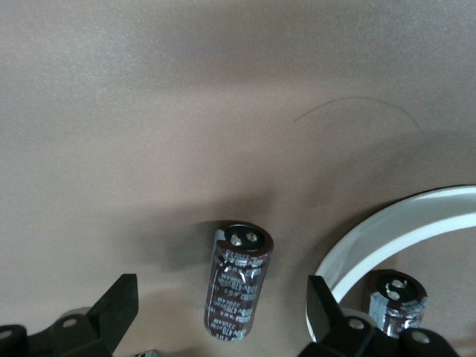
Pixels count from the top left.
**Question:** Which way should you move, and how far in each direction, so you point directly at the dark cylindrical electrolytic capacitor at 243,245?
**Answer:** Right: 0.5 inches, then up: 1.3 inches

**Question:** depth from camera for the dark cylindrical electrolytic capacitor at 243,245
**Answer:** 5.6 inches

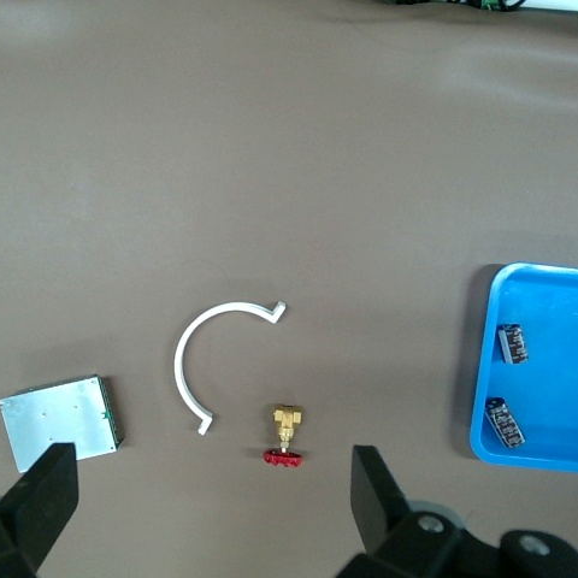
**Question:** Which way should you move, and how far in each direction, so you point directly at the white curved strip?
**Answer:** Right: 0.5 inches, then up: 0.3 inches

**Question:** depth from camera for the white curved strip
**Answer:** 23.4 inches

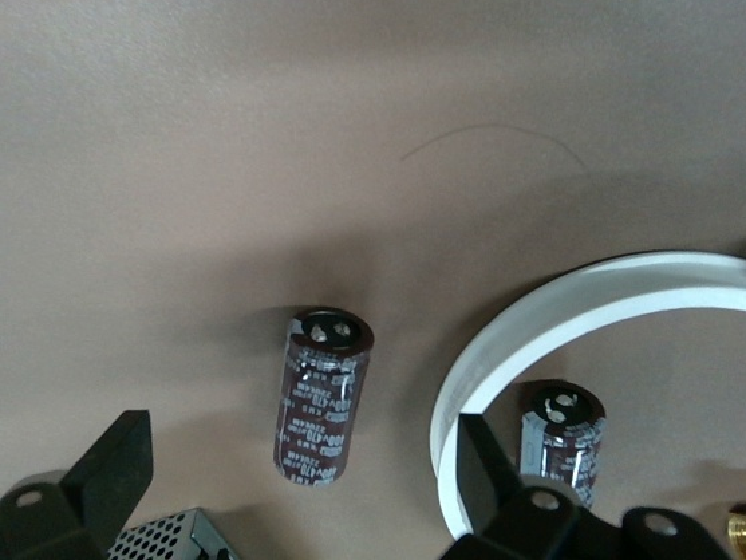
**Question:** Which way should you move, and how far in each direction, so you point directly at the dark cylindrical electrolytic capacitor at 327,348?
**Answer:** Right: 0.3 inches, then up: 1.1 inches

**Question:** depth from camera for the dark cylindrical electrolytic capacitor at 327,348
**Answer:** 6.7 inches

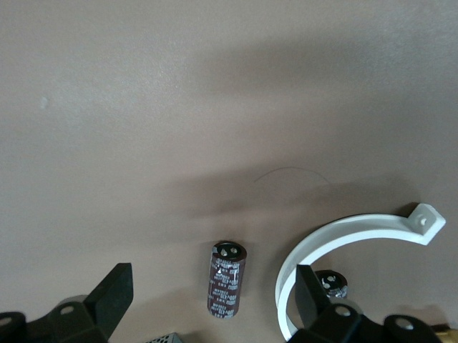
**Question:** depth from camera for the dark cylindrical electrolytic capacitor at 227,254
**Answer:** 9.1 inches

